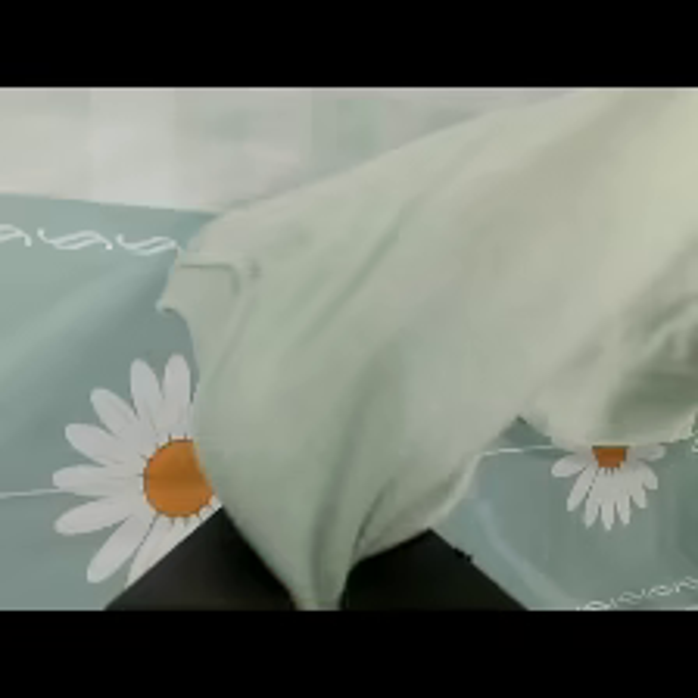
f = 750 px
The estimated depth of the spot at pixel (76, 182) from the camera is 33.5 centimeters.
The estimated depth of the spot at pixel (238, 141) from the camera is 37.6 centimeters.
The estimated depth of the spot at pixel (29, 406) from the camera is 32.1 centimeters.
